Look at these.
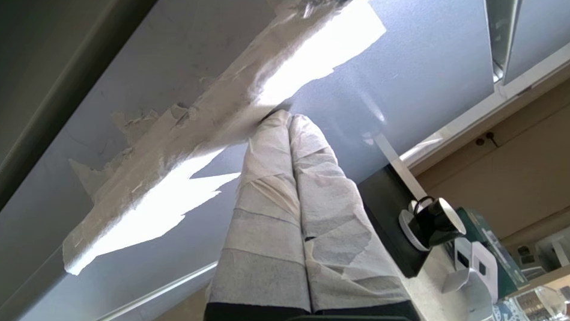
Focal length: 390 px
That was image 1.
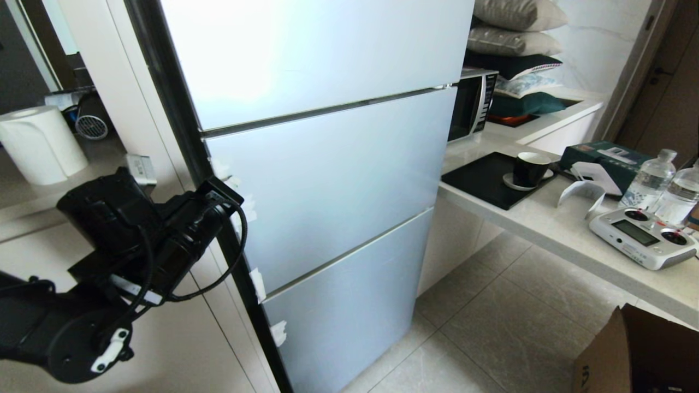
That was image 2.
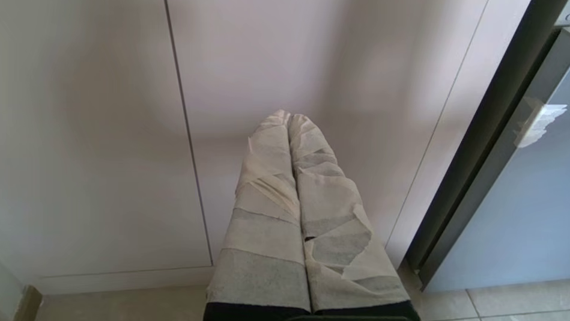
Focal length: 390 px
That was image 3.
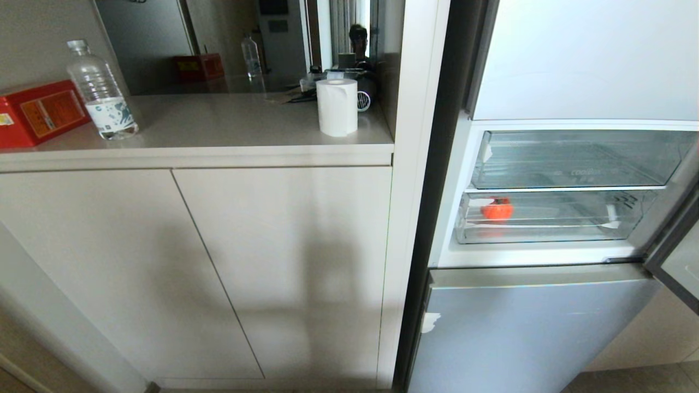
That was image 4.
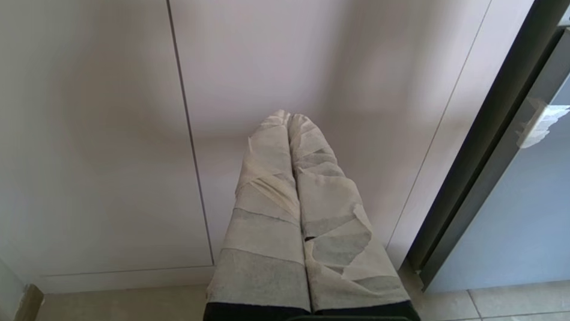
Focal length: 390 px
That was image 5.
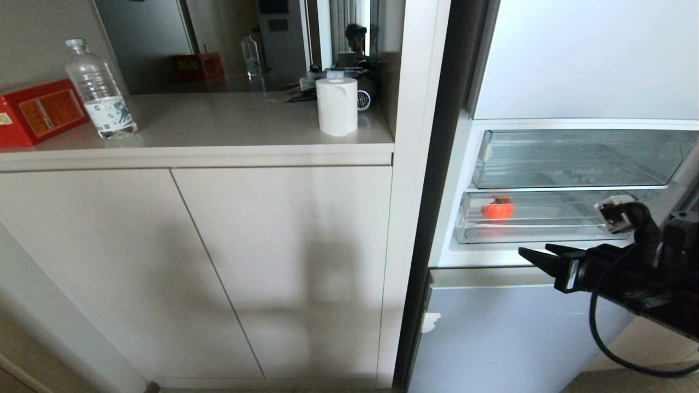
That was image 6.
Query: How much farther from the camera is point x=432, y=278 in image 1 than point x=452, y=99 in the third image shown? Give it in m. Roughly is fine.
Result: 0.14
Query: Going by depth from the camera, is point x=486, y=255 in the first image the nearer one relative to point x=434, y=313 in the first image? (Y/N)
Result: N
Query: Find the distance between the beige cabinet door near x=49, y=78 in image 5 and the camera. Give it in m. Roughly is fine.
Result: 0.56
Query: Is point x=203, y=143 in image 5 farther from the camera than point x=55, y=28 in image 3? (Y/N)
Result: Y
